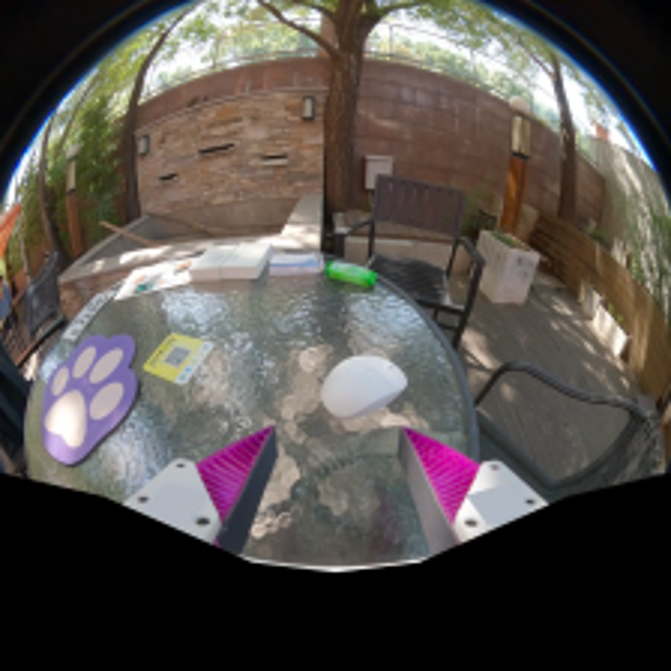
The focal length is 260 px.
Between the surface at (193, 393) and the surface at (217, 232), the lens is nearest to the surface at (193, 393).
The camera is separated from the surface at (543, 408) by 110.3 centimetres.
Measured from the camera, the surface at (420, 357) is 33.2 centimetres away.
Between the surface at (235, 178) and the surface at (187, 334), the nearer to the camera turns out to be the surface at (187, 334).
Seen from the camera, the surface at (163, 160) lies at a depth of 217.0 centimetres.
